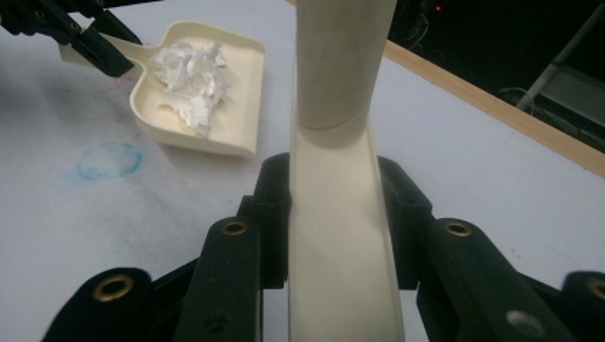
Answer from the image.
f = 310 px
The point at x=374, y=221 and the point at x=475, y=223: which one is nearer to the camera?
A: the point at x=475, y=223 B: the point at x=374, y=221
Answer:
B
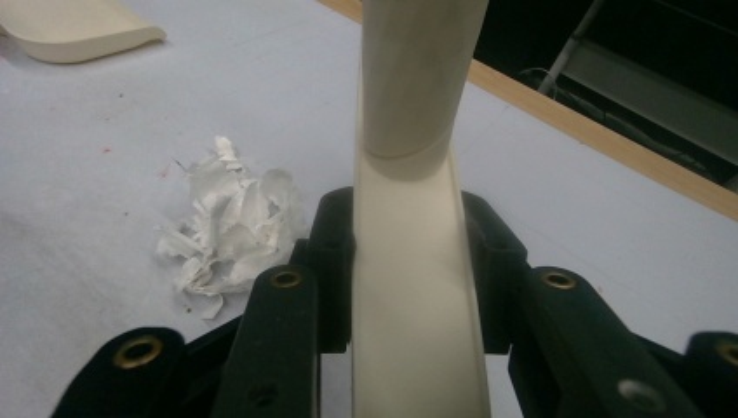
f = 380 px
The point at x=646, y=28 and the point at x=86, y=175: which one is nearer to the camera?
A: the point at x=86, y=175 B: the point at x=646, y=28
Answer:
A
